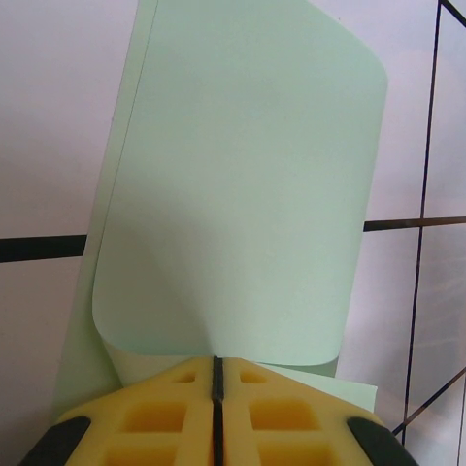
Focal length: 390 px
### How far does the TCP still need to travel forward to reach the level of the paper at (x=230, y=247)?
Something like 1.7 centimeters.

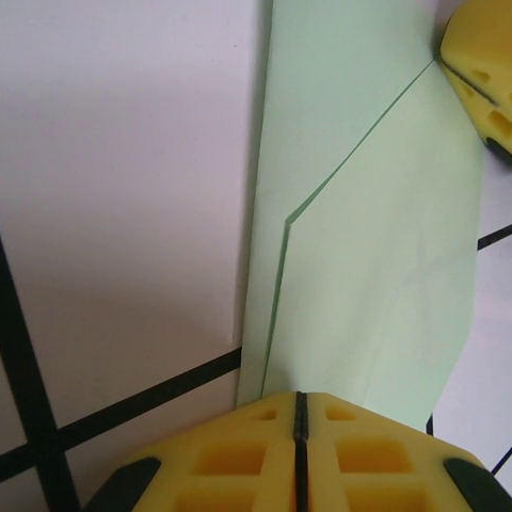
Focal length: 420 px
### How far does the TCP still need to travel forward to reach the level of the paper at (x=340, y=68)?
Something like 3.5 centimeters.

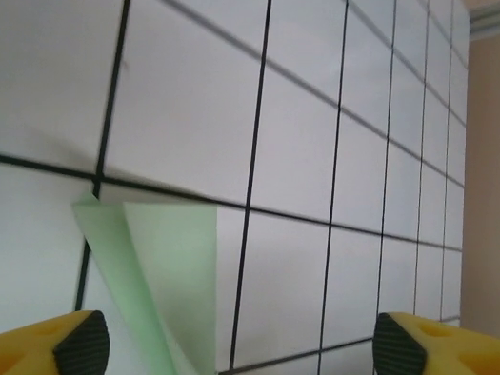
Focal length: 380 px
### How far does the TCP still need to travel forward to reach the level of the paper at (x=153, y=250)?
Something like 8.8 centimeters.

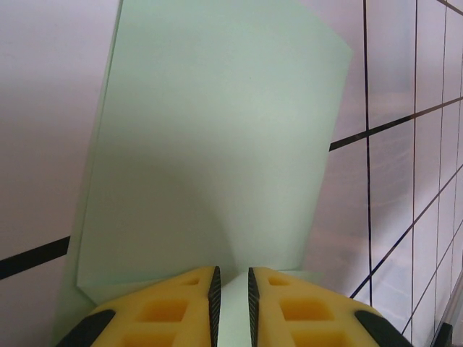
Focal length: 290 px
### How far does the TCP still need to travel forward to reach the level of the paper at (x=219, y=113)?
Something like 2.6 centimeters.

